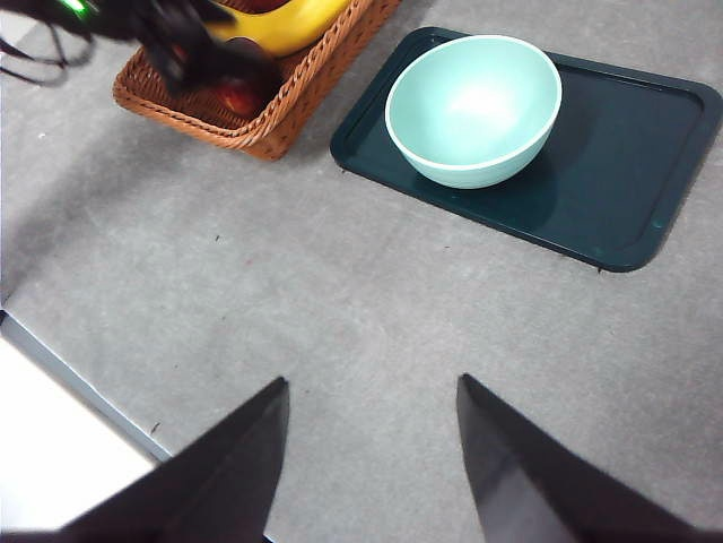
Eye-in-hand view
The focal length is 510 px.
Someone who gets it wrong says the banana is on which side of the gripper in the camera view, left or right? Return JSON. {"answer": "right"}
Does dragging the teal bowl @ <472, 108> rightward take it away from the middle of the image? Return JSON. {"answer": "yes"}
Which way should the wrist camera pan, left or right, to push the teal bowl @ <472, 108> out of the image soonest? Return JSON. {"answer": "left"}
